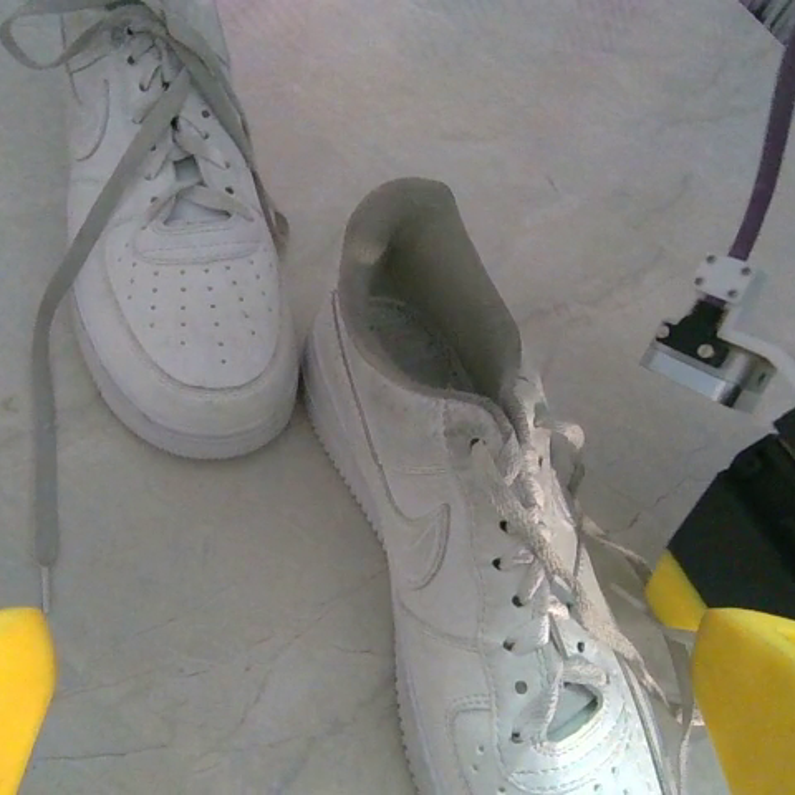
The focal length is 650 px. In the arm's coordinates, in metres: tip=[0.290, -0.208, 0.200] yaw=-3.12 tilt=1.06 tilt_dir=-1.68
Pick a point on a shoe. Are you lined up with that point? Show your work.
Shoe: pixel (519, 678)
Spot straight below the gripper: (263, 759)
Offset right in the image ~ 0.072 m
Offset up in the image ~ 0.017 m
Image right, in the arm's axes = (cos(yaw), sin(yaw)) = (cos(-3.12), sin(-3.12)) = (-1.000, -0.022)
Image up, in the arm's axes = (-sin(yaw), cos(yaw)) = (0.022, -1.000)
Move = offset right * image right + offset up * image up = 0.072 * (-1.000, -0.022) + 0.017 * (0.022, -1.000) = (-0.072, -0.019) m
Target = tip + move = (0.290, -0.208) + (-0.072, -0.019) = (0.218, -0.227) m
Distance to move = sqrt((-0.072)**2 + (-0.019)**2) = 0.074 m
Lined up (within 0.02 m)? 0.074 >= 0.02, so no
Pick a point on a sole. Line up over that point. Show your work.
Sole: pixel (332, 431)
Spot straight below the gripper: (263, 759)
Offset right in the image ~ 0.018 m
Offset up in the image ~ 0.128 m
Image right, in the arm's axes = (cos(yaw), sin(yaw)) = (cos(-3.12), sin(-3.12)) = (-1.000, -0.022)
Image up, in the arm's axes = (-sin(yaw), cos(yaw)) = (0.022, -1.000)
Move = offset right * image right + offset up * image up = 0.018 * (-1.000, -0.022) + 0.128 * (0.022, -1.000) = (-0.015, -0.128) m
Target = tip + move = (0.290, -0.208) + (-0.015, -0.128) = (0.275, -0.336) m
Distance to move = sqrt((-0.015)**2 + (-0.128)**2) = 0.129 m
Lined up already (within 0.02 m)? 0.129 >= 0.02, so no
